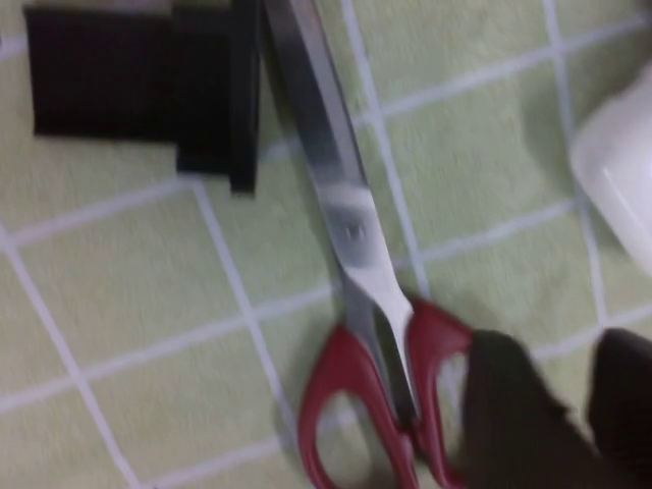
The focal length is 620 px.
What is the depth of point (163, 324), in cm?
16.4
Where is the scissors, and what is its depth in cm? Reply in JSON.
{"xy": [426, 335], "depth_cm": 16.3}
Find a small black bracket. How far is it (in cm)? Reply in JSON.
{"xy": [118, 75], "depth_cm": 13.8}
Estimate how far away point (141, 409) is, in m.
0.170
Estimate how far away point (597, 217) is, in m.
0.168
